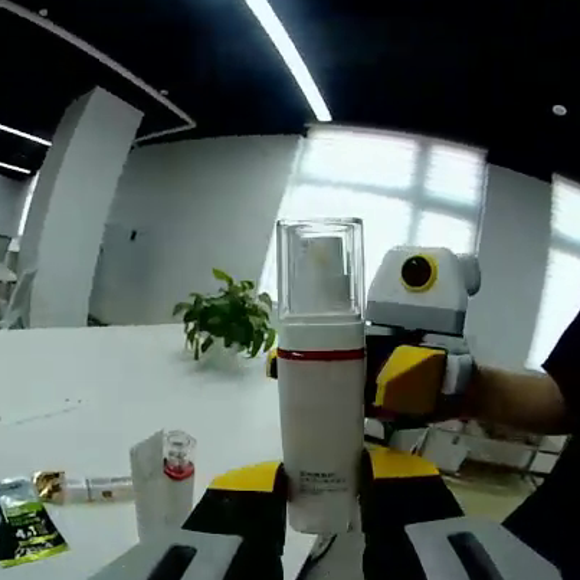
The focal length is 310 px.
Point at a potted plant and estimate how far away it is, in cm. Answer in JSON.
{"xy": [230, 318], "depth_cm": 105.0}
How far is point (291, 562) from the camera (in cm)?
32.4
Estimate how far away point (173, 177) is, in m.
3.084
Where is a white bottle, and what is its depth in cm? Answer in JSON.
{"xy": [321, 261], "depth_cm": 9.5}
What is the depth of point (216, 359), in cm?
110.0
